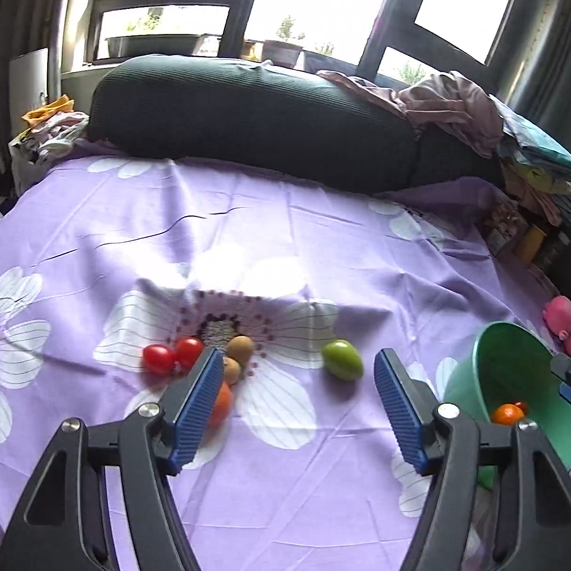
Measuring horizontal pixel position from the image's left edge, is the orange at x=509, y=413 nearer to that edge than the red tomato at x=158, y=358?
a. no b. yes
a
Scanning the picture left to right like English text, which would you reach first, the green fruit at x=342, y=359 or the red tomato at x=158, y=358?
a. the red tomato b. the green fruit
a
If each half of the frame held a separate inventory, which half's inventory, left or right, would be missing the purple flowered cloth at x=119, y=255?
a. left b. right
b
